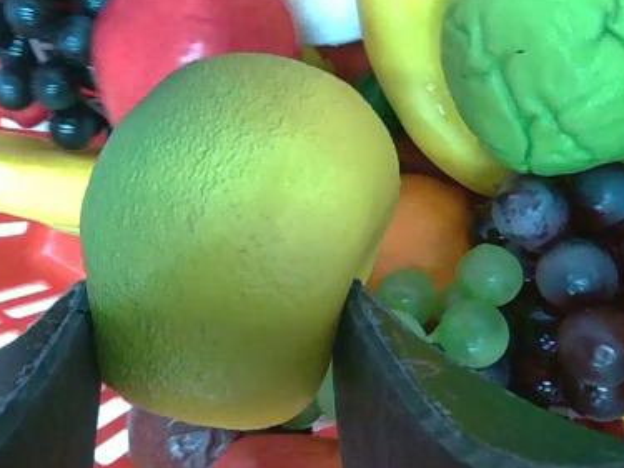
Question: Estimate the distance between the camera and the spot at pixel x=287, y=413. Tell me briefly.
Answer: Somewhere near 130 mm.

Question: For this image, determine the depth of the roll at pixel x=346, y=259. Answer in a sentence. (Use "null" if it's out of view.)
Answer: null

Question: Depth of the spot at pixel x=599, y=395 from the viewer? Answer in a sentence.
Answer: The depth is 199 mm.

